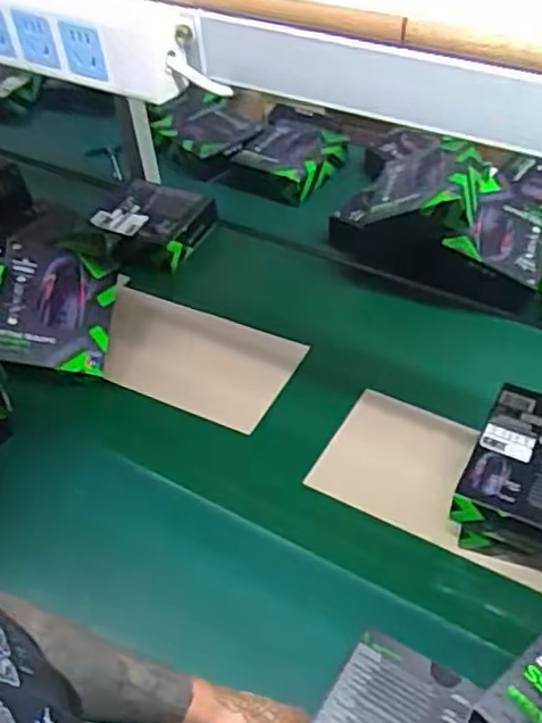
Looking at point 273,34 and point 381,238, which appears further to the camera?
point 381,238

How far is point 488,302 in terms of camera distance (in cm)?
109.2

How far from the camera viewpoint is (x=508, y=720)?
30.7cm

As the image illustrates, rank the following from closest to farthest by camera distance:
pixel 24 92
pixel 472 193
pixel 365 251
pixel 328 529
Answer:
pixel 328 529 → pixel 472 193 → pixel 365 251 → pixel 24 92

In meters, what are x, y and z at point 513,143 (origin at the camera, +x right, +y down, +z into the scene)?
(0.128, -0.114, 0.379)

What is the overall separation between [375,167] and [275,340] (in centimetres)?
43.5

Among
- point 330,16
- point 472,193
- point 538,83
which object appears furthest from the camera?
point 472,193

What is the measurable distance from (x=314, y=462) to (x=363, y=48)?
0.608m

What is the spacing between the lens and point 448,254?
1.077m

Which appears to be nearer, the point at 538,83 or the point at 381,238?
the point at 538,83

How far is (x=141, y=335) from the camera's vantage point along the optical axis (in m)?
1.101

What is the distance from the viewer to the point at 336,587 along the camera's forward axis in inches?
31.45

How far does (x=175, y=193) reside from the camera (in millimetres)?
1271

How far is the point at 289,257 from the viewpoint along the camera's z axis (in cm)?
121.5

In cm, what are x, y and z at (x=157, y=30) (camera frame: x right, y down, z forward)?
(-6.8, -19.9, 44.4)

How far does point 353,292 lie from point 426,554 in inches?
18.26

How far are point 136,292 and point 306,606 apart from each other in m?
0.598

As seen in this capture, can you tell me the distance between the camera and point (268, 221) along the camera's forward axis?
50.39 inches

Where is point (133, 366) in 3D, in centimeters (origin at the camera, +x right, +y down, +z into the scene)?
(-20.1, 0.8, 105.9)

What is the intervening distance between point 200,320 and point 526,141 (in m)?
0.794

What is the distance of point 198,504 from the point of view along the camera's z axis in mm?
887

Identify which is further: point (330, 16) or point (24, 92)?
point (24, 92)

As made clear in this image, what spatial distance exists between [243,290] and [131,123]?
1.178 feet
